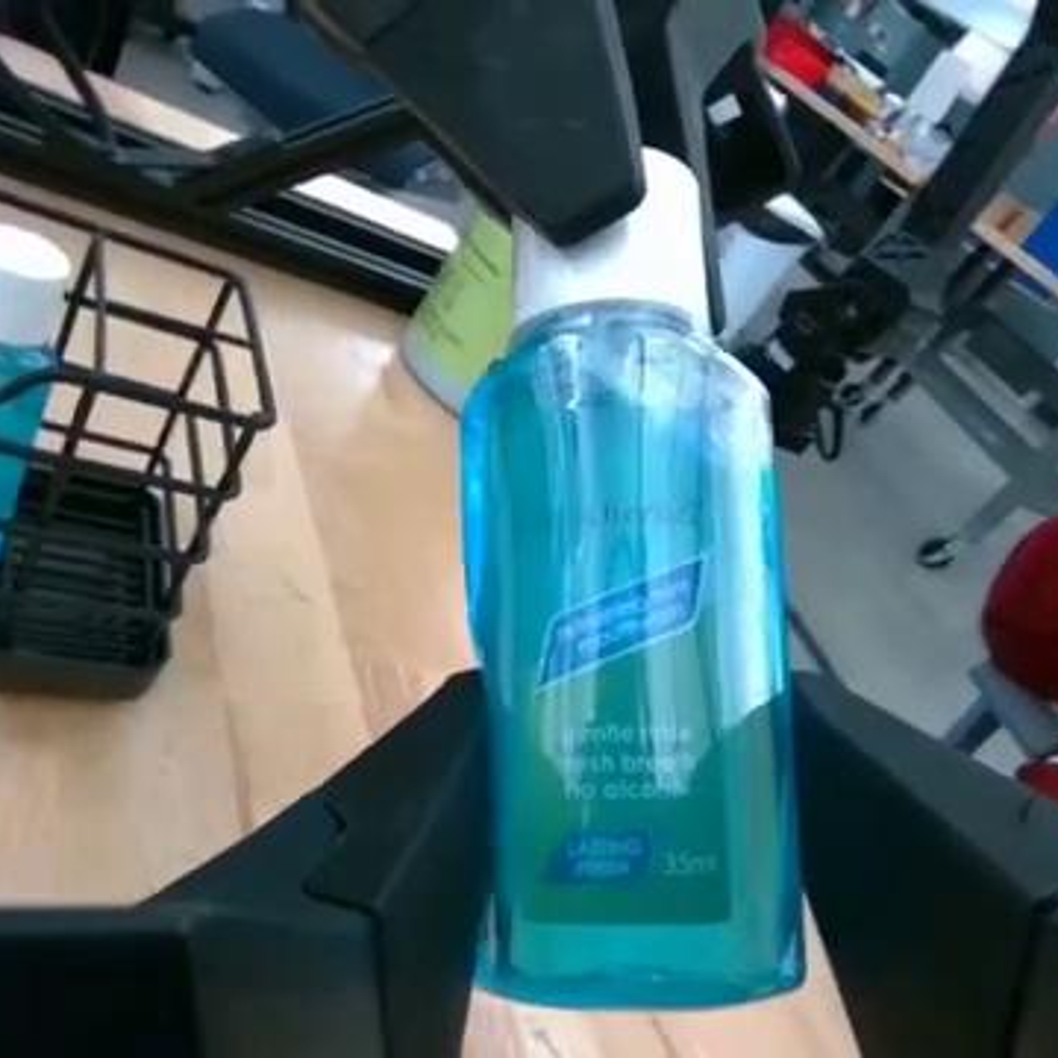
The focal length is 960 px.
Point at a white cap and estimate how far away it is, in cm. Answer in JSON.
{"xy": [636, 263], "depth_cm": 10.3}
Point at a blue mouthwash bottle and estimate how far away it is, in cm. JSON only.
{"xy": [624, 548], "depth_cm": 9.3}
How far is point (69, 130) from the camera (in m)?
0.449
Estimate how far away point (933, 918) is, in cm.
7.1
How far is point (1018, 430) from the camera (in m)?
3.935
